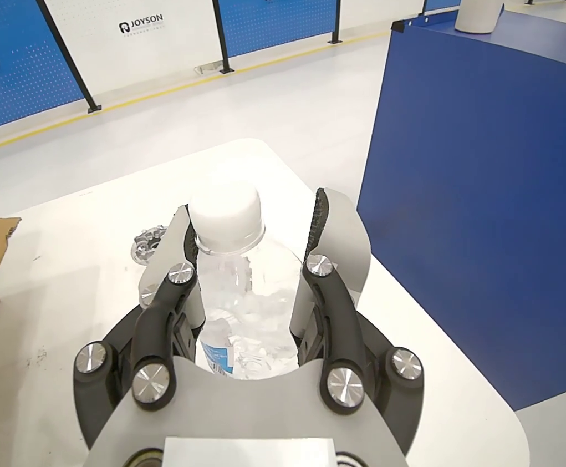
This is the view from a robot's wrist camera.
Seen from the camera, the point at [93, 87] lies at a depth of 218 cm.
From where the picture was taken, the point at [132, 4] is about 191 cm away.
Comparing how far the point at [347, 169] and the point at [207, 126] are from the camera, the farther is the point at [207, 126].
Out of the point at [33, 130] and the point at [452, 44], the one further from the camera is the point at [33, 130].
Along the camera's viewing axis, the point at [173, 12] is 208 cm out.
